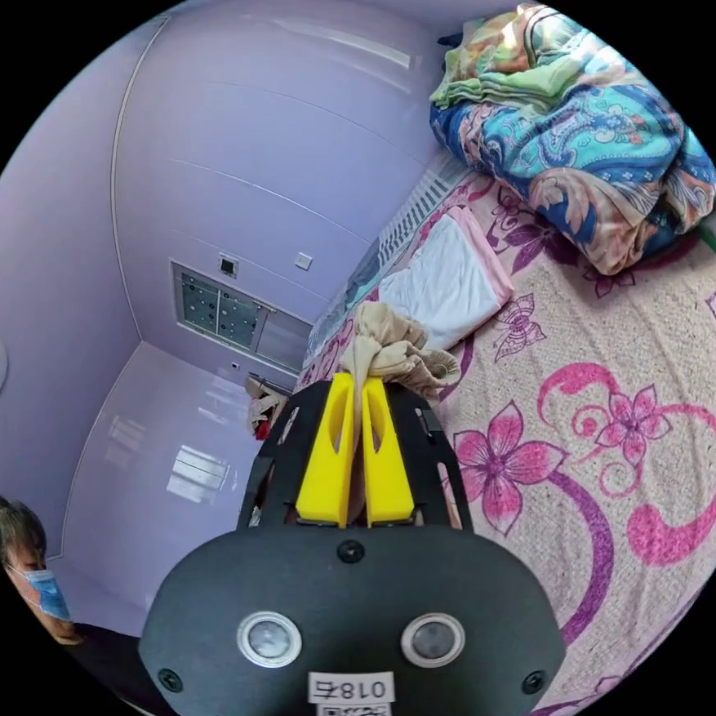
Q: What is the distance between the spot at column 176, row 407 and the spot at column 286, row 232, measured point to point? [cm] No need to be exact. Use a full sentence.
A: The 3D distance between the spot at column 176, row 407 and the spot at column 286, row 232 comes to 201cm.
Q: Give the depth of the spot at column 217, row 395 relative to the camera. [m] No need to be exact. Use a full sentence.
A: The spot at column 217, row 395 has a depth from the camera of 2.16m.
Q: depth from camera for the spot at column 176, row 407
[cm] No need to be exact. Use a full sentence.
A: The distance from the camera to the spot at column 176, row 407 is 187cm.
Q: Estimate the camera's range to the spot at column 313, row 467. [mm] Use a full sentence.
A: The depth of the spot at column 313, row 467 is 68mm.
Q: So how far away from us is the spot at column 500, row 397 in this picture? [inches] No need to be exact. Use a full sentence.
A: The camera sees the spot at column 500, row 397 at a depth of 8in.
